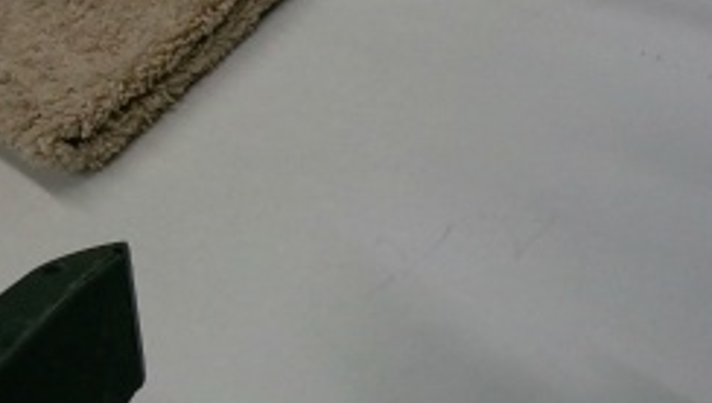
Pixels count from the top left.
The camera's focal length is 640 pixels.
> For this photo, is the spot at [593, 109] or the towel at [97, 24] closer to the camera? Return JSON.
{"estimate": "spot at [593, 109]"}
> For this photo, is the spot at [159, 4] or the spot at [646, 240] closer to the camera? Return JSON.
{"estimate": "spot at [646, 240]"}
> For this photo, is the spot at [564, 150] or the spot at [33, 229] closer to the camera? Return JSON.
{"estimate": "spot at [564, 150]"}
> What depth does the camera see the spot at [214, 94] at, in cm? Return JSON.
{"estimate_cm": 21.8}
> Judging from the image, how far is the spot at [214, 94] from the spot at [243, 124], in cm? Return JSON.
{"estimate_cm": 2.1}
